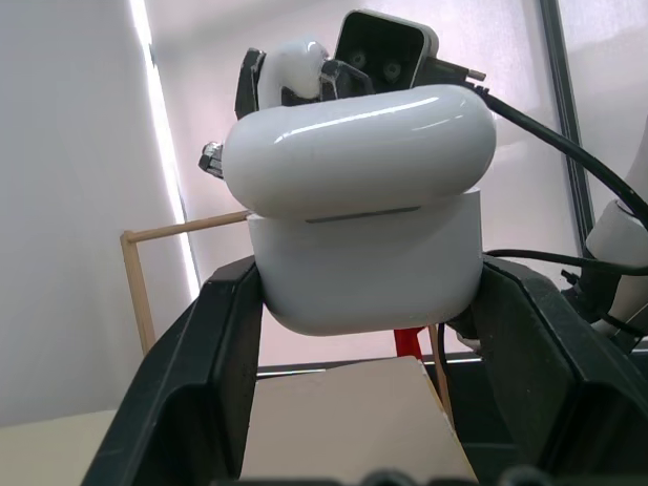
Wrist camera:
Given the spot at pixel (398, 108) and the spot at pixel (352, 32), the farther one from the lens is the spot at pixel (352, 32).
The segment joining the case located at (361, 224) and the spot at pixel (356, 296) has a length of 0.6 in.
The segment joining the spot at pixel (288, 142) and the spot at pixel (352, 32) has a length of 6.1 in.
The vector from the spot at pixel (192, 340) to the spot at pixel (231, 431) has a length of 0.7 in.
